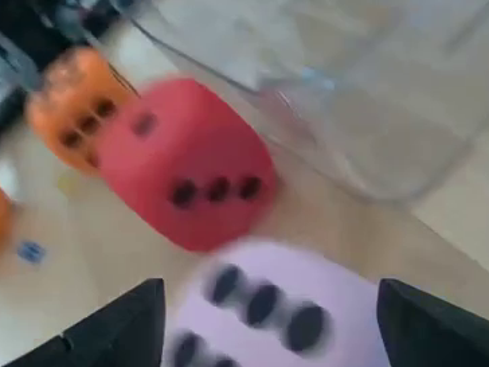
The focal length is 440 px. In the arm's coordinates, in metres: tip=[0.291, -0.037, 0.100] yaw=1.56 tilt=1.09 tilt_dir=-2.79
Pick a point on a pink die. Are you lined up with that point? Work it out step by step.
Pink die: at (272, 347)
Going straight down, the gripper lands at: (332, 339)
Gap right in the picture ≈ -0.020 m
Gap up in the picture ≈ 0.001 m
Picture right, in the arm's axes = (cos(yaw), sin(yaw)) = (cos(1.56), sin(1.56)) = (0.011, 1.000)
Picture up, in the arm's axes = (-sin(yaw), cos(yaw)) = (-1.000, 0.011)
Move = gap right × picture right + gap up × picture up = -0.020 × (0.011, 1.000) + 0.001 × (-1.000, 0.011) = (-0.001, -0.020) m
New position = tip + move = (0.291, -0.037) + (-0.001, -0.020) = (0.290, -0.057) m
Length of the move = √((-0.001)² + (-0.020)²) = 0.02002 m
Lined up (within 0.02 m)? 0.02002 ≥ 0.02, so no
